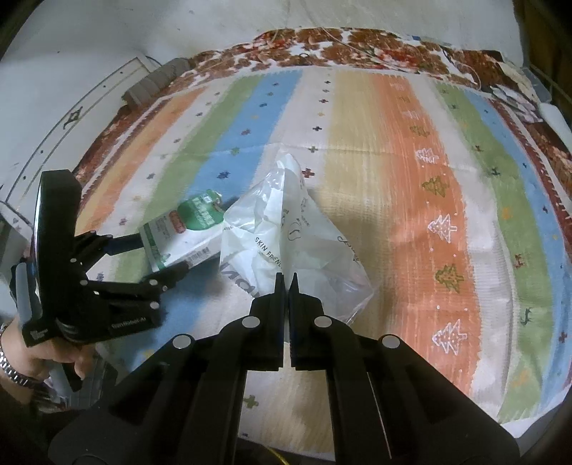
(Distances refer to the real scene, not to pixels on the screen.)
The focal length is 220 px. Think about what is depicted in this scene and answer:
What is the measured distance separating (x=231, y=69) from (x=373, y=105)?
2.053 ft

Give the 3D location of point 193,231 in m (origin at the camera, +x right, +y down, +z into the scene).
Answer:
(-0.089, 0.005, 0.205)

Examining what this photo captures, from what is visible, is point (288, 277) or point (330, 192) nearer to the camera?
point (288, 277)

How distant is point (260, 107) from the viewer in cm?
45.5

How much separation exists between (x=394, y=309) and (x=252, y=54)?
3.243ft

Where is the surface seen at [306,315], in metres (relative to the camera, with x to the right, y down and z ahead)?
(0.010, 0.037, 0.086)

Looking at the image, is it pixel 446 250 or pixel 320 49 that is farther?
pixel 320 49

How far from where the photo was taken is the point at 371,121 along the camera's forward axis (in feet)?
1.18

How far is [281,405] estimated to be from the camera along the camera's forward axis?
15.8 centimetres

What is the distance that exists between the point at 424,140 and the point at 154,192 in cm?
50.9

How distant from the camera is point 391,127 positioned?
34.0 centimetres

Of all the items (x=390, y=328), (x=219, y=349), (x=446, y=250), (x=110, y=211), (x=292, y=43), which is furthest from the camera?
(x=292, y=43)

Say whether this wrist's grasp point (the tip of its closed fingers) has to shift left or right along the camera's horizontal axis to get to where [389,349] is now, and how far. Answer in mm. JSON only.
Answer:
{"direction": "right", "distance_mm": 35}

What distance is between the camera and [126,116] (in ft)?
2.41

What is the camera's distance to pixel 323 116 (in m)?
0.39

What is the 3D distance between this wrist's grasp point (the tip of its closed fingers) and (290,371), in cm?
11.2

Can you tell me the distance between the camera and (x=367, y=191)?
27.5cm

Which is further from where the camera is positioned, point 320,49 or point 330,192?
point 320,49

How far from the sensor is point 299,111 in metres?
0.41

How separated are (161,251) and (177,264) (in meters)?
0.03

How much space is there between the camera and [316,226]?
0.15m

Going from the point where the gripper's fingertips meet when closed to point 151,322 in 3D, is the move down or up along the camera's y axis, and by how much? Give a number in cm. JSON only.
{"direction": "down", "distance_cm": 3.3}

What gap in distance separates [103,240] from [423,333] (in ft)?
1.13

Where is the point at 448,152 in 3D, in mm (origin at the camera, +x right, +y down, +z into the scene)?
(286, -128, 287)

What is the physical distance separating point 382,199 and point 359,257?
0.296 ft

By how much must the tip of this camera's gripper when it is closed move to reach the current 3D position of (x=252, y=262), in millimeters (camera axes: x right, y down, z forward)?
(-21, -14, 9)

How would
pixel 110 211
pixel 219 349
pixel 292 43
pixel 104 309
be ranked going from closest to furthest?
pixel 219 349
pixel 104 309
pixel 110 211
pixel 292 43
